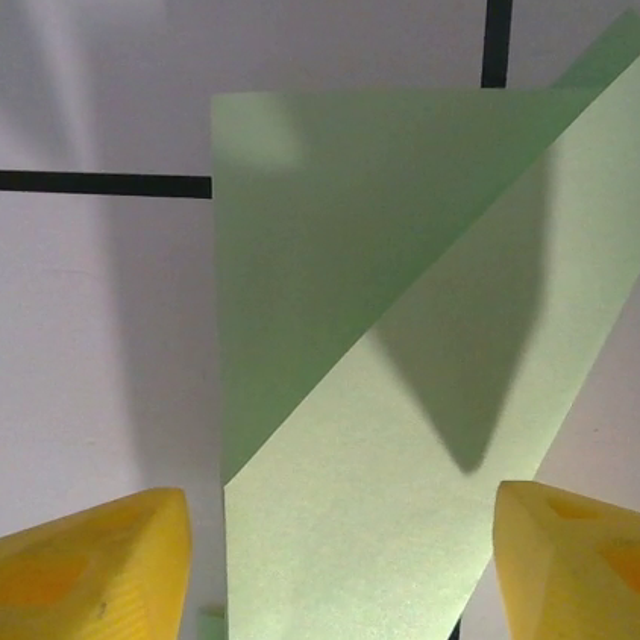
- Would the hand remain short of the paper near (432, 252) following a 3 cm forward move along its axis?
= No.
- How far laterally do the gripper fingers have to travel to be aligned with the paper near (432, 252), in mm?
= 15 right
